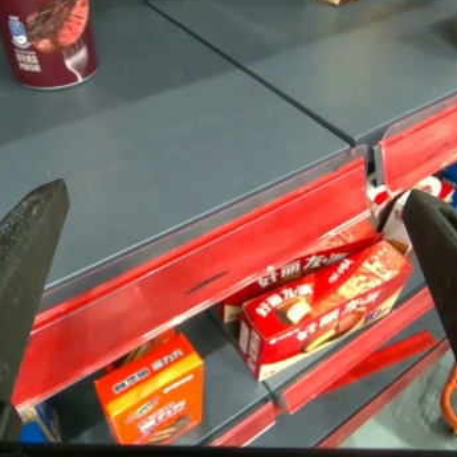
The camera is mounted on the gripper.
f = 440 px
1. How far does the red box seen at (309, 313) lie from the point of view of this shot?
53.4cm
2. Guess the length of the red box seen at (309, 313).
25.2cm
